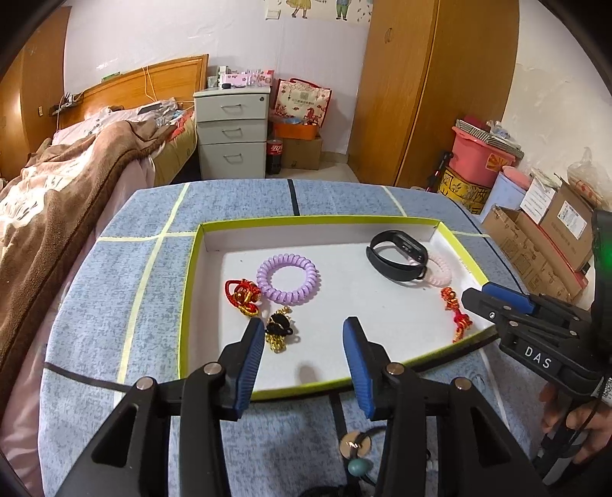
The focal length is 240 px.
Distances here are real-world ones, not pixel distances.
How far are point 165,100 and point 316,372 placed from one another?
1623mm

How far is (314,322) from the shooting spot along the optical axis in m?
0.178

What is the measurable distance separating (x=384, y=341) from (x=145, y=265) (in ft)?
0.751

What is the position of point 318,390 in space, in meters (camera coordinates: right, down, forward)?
(0.010, 0.079, 0.131)

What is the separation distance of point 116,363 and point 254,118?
1210 mm

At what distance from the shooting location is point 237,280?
18.3cm

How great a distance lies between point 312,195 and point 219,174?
111.8 centimetres

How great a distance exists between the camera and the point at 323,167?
1589mm

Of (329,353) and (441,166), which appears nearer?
(329,353)

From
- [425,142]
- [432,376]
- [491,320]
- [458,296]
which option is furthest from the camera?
[425,142]

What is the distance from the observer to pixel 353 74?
1.211 m

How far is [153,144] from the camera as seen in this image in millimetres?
718

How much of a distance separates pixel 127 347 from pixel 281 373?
0.123 metres

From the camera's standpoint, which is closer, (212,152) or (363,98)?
(212,152)

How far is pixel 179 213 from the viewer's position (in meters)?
0.260

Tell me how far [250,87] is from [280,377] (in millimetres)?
1395

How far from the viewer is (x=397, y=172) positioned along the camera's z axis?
0.981 m

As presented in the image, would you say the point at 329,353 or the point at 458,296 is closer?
the point at 329,353

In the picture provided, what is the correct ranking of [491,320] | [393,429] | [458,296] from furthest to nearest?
[458,296]
[491,320]
[393,429]

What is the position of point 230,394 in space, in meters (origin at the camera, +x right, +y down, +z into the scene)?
(-0.024, 0.044, 0.067)

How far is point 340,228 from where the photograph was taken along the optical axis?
236 mm

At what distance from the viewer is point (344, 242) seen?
0.804 ft

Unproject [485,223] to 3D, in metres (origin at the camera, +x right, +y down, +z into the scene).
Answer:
(0.587, -0.126, 0.579)
